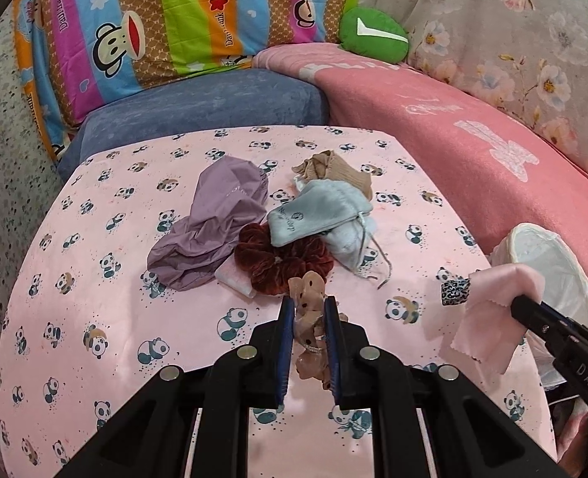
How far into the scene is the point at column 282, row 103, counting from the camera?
643 millimetres.
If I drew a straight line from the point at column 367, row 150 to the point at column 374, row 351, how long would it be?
396 millimetres.
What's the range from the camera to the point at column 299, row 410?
163 millimetres.
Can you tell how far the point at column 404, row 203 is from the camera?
322 millimetres.
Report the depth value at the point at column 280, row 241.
208 millimetres.
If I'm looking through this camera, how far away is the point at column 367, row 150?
409 millimetres.
